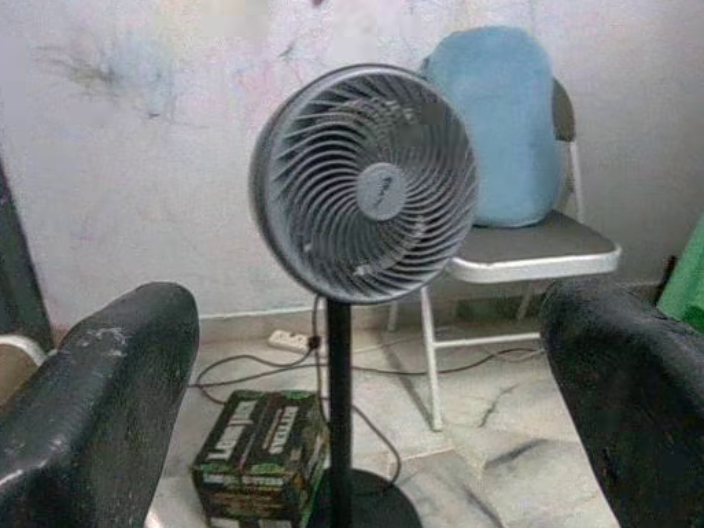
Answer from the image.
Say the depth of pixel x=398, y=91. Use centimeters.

58.8 centimeters

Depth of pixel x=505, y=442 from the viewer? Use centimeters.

114.2 centimeters

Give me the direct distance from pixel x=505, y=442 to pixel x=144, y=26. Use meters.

1.140 meters

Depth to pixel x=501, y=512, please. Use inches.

39.1 inches

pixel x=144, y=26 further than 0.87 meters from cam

Yes

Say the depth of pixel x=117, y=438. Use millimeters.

64 millimeters

